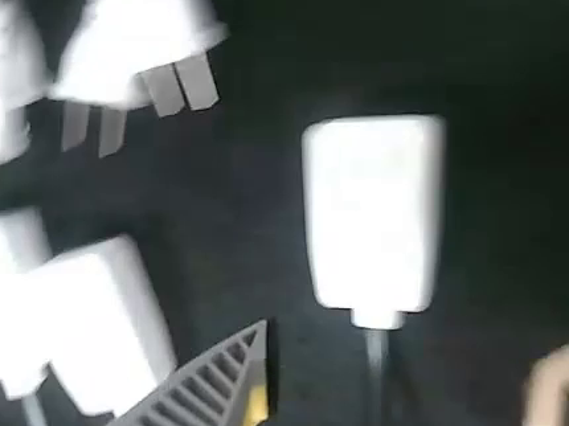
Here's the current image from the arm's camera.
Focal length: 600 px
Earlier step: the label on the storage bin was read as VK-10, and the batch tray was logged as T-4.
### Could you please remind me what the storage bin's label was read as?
VK-10

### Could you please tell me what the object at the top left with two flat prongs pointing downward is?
A white power plug or adapter

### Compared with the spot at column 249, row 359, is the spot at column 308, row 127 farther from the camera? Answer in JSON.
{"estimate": true}

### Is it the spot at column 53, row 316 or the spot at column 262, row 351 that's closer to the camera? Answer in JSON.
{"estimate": "spot at column 262, row 351"}

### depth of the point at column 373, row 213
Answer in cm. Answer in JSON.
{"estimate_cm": 15.6}

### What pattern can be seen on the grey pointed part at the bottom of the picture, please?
Parallel ribs with slots between them

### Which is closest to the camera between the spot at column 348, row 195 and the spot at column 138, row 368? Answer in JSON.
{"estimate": "spot at column 348, row 195"}

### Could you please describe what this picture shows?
Several white plug-like devices, some with flat prongs or cables, lie on a dark surface, with part of a grey ribbed gripper finger at the bottom edge.

